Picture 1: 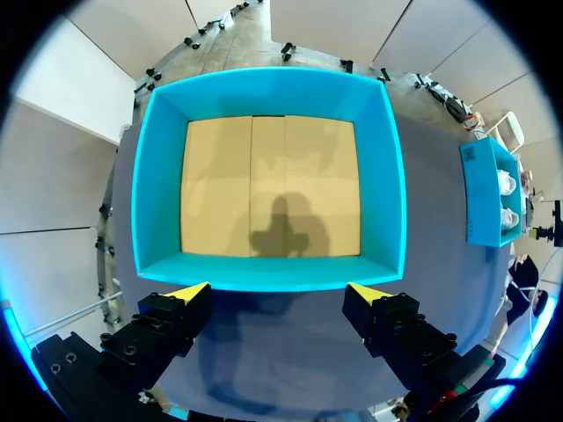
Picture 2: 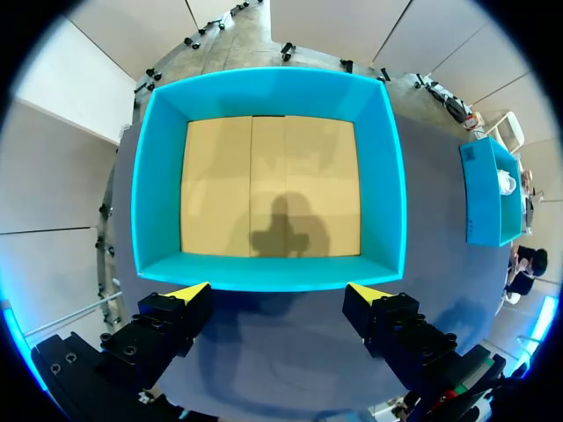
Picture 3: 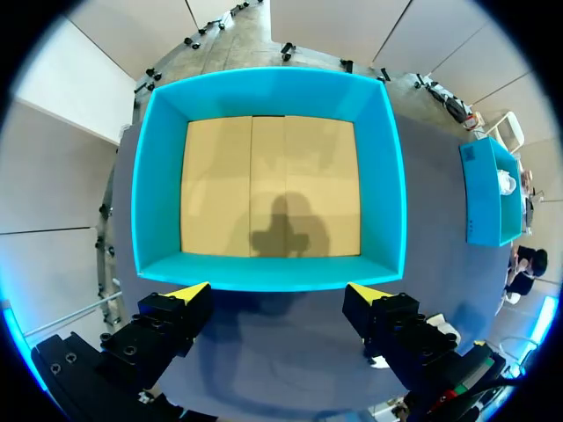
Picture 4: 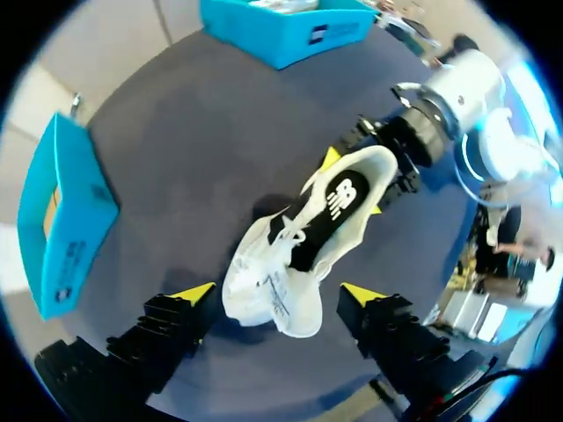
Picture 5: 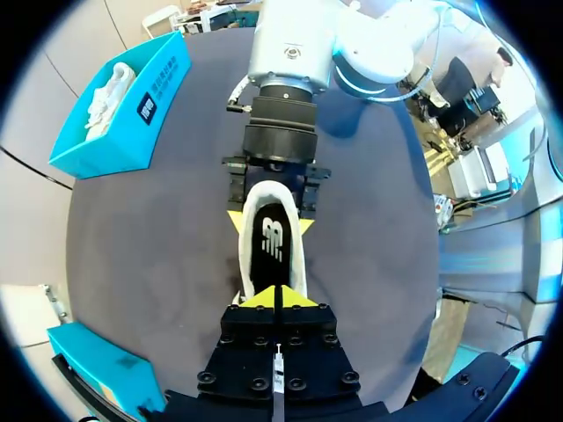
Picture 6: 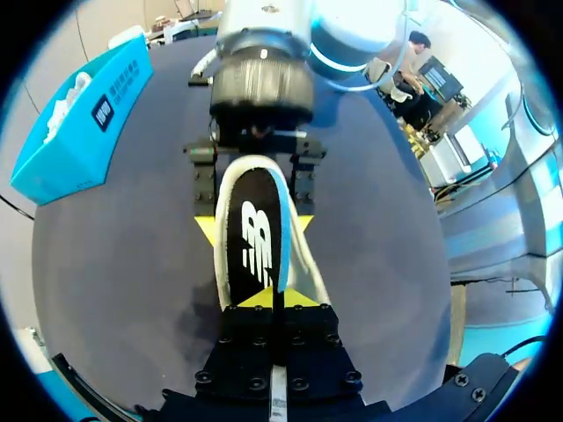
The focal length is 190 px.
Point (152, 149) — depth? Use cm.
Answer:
Point (152, 149) appears at a camera distance of 23.8 cm.
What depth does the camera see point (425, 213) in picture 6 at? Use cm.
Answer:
From where the picture was taken, point (425, 213) in picture 6 is about 29.4 cm away.
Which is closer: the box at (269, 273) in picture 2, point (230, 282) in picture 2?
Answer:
Out of the box at (269, 273) in picture 2 and point (230, 282) in picture 2, closest to the camera is point (230, 282) in picture 2.
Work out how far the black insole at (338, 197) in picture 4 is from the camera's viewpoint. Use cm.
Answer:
From where the picture was taken, the black insole at (338, 197) in picture 4 is about 25.2 cm away.
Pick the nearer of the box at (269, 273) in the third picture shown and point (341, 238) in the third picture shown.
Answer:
Comparing the box at (269, 273) in the third picture shown and point (341, 238) in the third picture shown, the smaller distance from the camera belongs to the box at (269, 273) in the third picture shown.
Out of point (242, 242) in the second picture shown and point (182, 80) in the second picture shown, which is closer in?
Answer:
Of point (242, 242) in the second picture shown and point (182, 80) in the second picture shown, the camera is closer to point (182, 80) in the second picture shown.
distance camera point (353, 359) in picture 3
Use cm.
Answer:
By my estimate, point (353, 359) in picture 3 is 34.3 cm from the camera.
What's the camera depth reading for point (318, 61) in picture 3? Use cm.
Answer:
Measured from the camera, point (318, 61) in picture 3 is 114.5 cm away.
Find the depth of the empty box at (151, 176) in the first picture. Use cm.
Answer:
The scene depth at the empty box at (151, 176) in the first picture is 23.6 cm.
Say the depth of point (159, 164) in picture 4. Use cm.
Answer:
The scene depth at point (159, 164) in picture 4 is 26.3 cm.
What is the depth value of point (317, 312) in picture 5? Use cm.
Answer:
Point (317, 312) in picture 5 has a depth from the camera of 8.2 cm.
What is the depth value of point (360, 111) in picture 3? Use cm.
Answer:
Along the camera's viewing axis, point (360, 111) in picture 3 is 29.4 cm out.
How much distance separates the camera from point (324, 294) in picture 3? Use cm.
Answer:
Along the camera's viewing axis, point (324, 294) in picture 3 is 34.3 cm out.
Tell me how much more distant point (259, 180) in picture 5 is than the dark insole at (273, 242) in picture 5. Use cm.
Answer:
The depth of point (259, 180) in picture 5 minus the depth of the dark insole at (273, 242) in picture 5 comes out to 5.2 cm.
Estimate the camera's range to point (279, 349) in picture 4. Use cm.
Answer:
The scene depth at point (279, 349) in picture 4 is 26.2 cm.
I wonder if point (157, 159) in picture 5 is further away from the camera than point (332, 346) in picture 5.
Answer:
yep
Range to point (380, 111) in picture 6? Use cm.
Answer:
Point (380, 111) in picture 6 has a depth from the camera of 37.4 cm.
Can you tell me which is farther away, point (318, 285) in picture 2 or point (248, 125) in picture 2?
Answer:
Of point (318, 285) in picture 2 and point (248, 125) in picture 2, the more distant from the viewpoint is point (248, 125) in picture 2.
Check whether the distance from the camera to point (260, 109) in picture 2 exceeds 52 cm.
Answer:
nope
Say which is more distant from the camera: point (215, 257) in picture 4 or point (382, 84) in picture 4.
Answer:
Comparing point (215, 257) in picture 4 with point (382, 84) in picture 4, the object at greater depth is point (382, 84) in picture 4.
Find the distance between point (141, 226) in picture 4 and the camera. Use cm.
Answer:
Looking through the camera, point (141, 226) in picture 4 is about 25.3 cm away.
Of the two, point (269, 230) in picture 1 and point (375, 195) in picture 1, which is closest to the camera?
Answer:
Of point (269, 230) in picture 1 and point (375, 195) in picture 1, the one in front from the camera's view is point (375, 195) in picture 1.
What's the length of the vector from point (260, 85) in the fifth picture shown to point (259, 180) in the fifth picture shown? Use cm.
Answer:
The distance separating point (260, 85) in the fifth picture shown and point (259, 180) in the fifth picture shown is roughly 16.4 cm.
